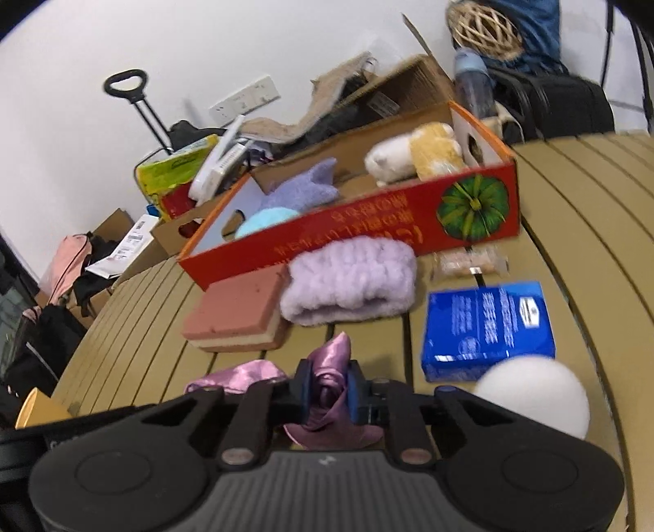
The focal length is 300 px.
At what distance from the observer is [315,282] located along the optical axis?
0.217 m

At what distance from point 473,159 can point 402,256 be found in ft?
0.588

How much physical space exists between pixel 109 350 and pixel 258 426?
490 mm

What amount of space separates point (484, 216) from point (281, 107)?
0.908 metres

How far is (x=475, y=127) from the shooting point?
0.244m

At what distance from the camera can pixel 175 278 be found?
1.541 feet

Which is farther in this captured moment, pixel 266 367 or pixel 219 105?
pixel 219 105

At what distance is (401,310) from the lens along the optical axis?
8.28 inches

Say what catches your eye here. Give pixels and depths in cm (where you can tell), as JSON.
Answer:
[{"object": "small snack packet", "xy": [470, 262], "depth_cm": 20.2}, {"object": "light blue ball", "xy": [266, 219]}, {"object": "blue tissue pack", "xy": [487, 323], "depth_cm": 14.7}, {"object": "white foam ball", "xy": [531, 397], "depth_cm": 10.3}]

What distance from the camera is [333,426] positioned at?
126 mm

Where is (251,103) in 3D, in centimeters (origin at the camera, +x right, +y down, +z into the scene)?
(-26.0, -64.9, 85.7)

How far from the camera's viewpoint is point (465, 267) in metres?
0.204

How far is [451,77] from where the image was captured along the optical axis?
0.682 meters

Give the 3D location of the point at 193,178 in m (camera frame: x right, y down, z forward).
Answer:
(-0.251, -0.219, 0.498)

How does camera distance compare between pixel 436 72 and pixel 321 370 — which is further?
pixel 436 72

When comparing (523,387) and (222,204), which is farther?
(222,204)

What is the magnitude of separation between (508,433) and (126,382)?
0.406 meters

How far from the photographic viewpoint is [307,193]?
1.209 ft
